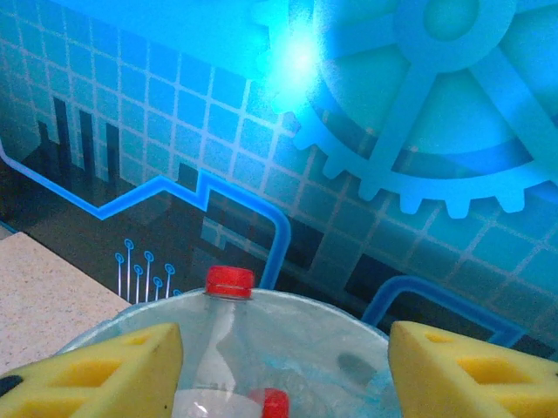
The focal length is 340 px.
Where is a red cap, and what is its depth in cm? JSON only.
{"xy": [225, 280], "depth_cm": 21.4}
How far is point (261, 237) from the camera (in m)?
0.366
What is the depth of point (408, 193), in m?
0.277
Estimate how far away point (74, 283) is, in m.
0.549
